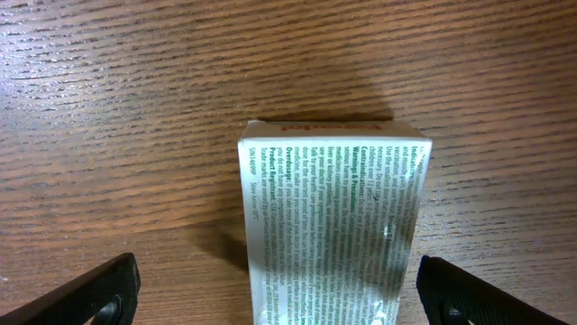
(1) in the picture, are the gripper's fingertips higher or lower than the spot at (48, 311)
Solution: The gripper's fingertips are higher in the picture.
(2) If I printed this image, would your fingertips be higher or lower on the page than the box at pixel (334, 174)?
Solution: In the image, the fingertips appear lower than the box at pixel (334, 174).
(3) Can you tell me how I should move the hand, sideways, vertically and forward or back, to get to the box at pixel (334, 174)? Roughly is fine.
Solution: Move the gripper 1 cm right, 4 cm up and 0 cm back.
